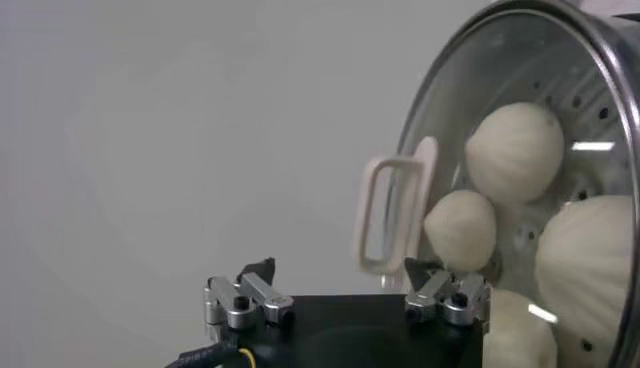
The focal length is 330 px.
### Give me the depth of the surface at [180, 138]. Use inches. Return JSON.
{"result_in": 21}

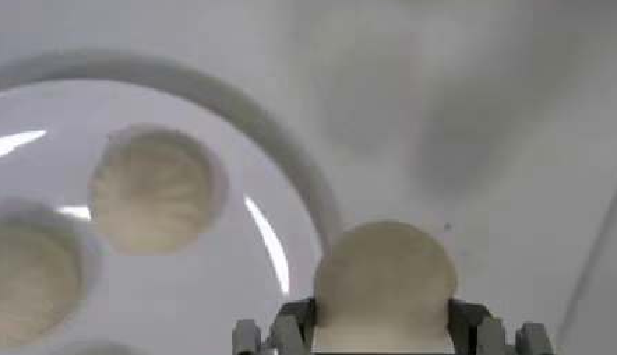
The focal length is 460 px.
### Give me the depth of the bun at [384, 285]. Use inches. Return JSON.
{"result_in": 8}

